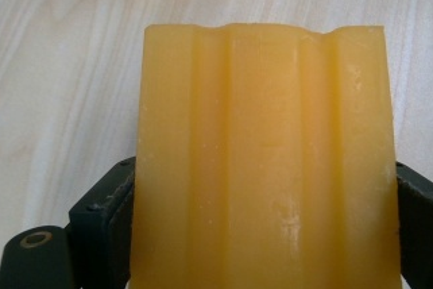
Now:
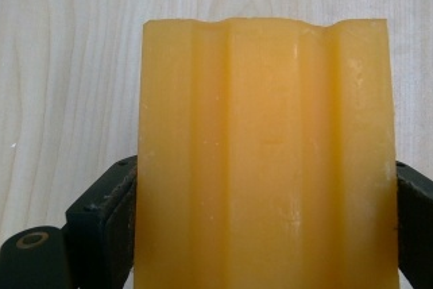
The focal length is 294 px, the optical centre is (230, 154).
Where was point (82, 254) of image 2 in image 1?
on the gripper
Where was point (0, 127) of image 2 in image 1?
out of view
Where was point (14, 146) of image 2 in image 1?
out of view
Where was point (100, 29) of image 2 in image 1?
out of view
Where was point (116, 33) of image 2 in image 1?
out of view
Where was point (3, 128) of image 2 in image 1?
out of view
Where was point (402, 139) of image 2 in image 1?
out of view
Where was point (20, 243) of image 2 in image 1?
on the gripper
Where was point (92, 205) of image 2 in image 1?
on the gripper
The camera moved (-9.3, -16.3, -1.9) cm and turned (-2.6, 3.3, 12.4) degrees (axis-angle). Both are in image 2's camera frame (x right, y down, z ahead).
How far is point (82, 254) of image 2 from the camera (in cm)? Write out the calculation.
Same point in image 1: it moves with the camera, so can't triangulate
Depth ≈ 6.7 cm
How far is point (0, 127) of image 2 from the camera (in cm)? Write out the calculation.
Same point in image 1: out of view, so can't triangulate
Depth ≈ 17.0 cm
